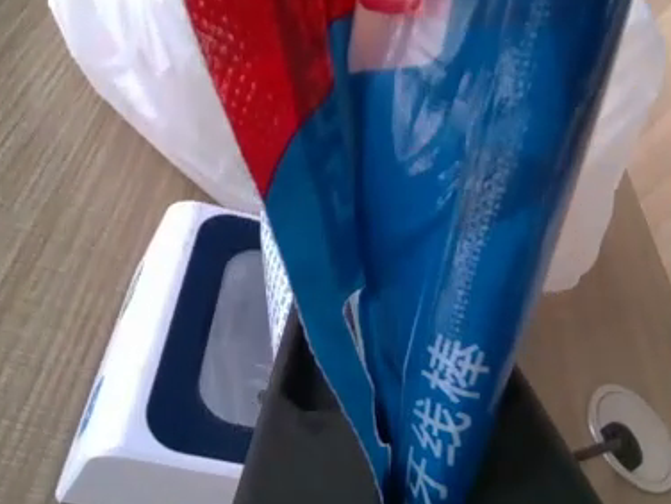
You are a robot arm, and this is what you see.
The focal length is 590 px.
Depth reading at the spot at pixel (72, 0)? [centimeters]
23.7
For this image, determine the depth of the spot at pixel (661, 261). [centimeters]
43.0
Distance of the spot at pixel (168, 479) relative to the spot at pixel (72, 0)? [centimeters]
19.4
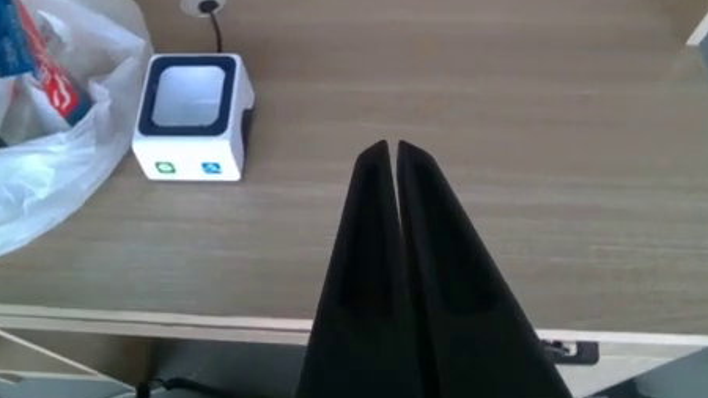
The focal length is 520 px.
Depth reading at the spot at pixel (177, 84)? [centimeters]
48.7
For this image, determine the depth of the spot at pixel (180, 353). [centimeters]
111.3
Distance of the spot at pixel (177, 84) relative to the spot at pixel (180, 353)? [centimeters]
79.4
